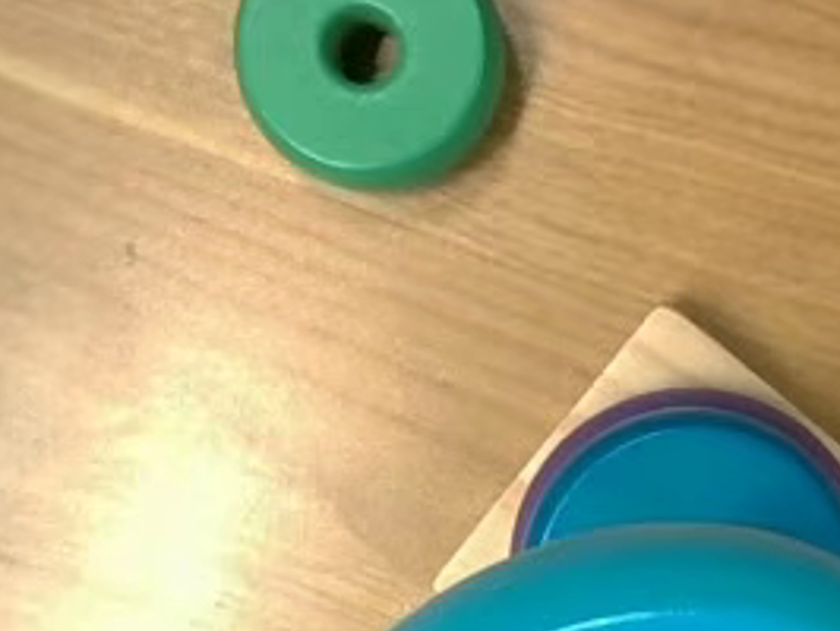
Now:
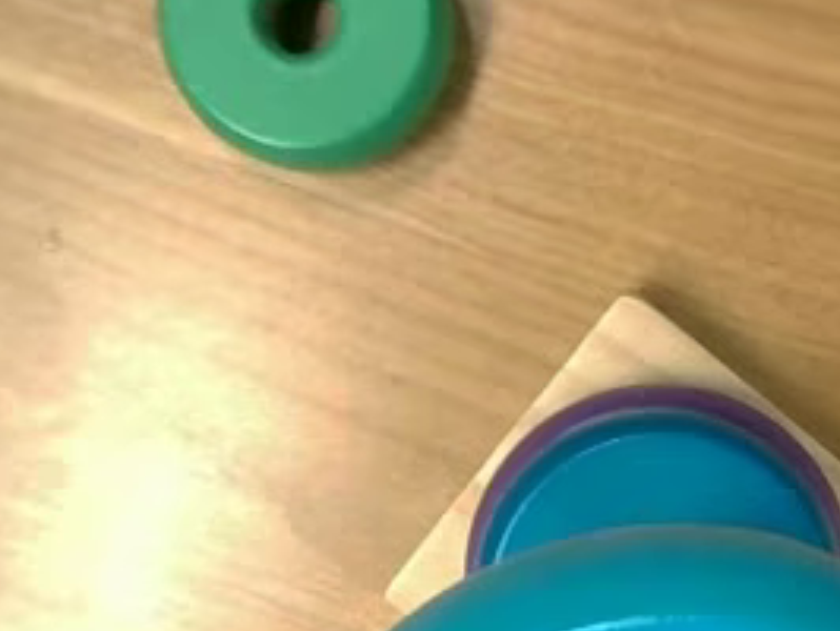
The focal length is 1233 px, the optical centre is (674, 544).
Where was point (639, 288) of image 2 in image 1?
[673, 301]
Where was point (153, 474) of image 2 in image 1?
[216, 474]
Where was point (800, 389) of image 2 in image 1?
[823, 398]
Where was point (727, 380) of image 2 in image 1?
[756, 386]
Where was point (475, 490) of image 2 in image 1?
[519, 487]
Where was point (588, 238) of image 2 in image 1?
[626, 256]
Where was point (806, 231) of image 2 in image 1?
[830, 251]
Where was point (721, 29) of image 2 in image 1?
[751, 64]
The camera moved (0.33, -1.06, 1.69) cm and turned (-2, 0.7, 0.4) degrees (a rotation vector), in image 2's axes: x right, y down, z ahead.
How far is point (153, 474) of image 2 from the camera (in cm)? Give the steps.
In image 1: (216, 474)
Lens distortion: small
Without the rotation = (216, 474) rotated by (2, -0.7, -0.4) degrees = (197, 434)
Shift in x = 197 - 153 = 44 px
Pixels from centre = 197 - 674 = -477 px
Depth = (focal length * move right - pixels from centre * move ahead) / shift = (1233 * 0.33 - (-477) * 1.69) / 44 = (406.89 - (-806.13)) / 44 = 1213.02 / 44 = 27.6 cm
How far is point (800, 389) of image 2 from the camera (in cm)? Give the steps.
In image 1: (823, 398)
Lens distortion: small
Without the rotation = (823, 398) rotated by (2, -0.7, -0.4) degrees = (807, 353)
Shift in y = 353 - 389 = -36 px
Pixels from centre = 353 - 544 = -191 px
Depth = (focal length * move down - pixels from centre * move ahead) / shift = (1233 * (-1.06) - (-191) * 1.69) / (-36) = (-1306.98 - (-322.79)) / (-36) = -984.19 / (-36) = 27.3 cm
